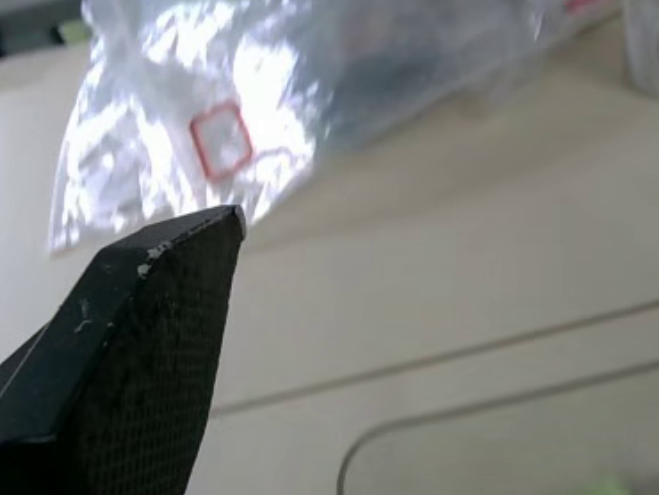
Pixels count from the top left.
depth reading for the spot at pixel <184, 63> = 40.3 centimeters
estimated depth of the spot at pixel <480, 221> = 29.3 centimeters
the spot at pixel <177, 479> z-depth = 8.0 centimeters
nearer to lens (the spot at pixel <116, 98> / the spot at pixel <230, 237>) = the spot at pixel <230, 237>
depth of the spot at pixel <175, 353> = 7.9 centimeters
